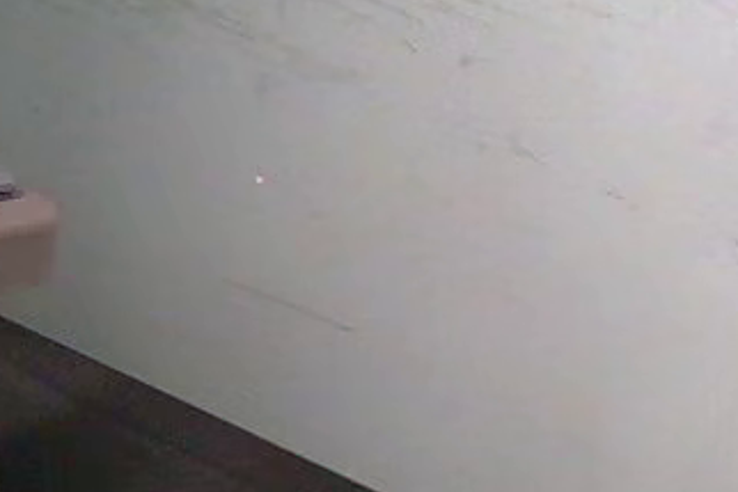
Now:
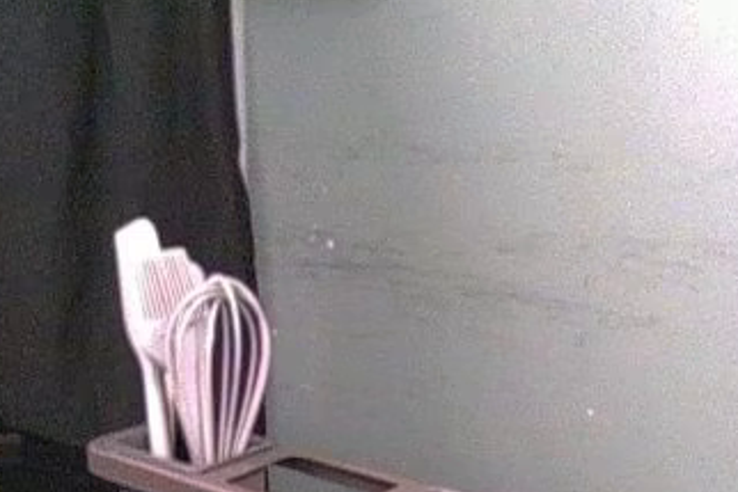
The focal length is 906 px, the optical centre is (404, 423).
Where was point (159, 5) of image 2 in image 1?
out of view
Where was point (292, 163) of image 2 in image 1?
out of view
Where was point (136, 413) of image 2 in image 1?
out of view
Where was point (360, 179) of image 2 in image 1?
out of view
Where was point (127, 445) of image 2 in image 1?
out of view
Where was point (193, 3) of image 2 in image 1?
out of view
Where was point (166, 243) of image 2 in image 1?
out of view
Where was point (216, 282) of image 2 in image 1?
out of view
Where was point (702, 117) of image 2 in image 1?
out of view
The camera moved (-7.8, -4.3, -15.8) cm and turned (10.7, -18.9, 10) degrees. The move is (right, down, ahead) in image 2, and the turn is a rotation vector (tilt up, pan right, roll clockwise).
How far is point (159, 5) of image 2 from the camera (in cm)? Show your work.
Match in image 1: out of view, so can't triangulate
Depth ≈ 94.1 cm
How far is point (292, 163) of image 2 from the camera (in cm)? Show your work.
Match in image 1: out of view, so can't triangulate
Depth ≈ 101.6 cm
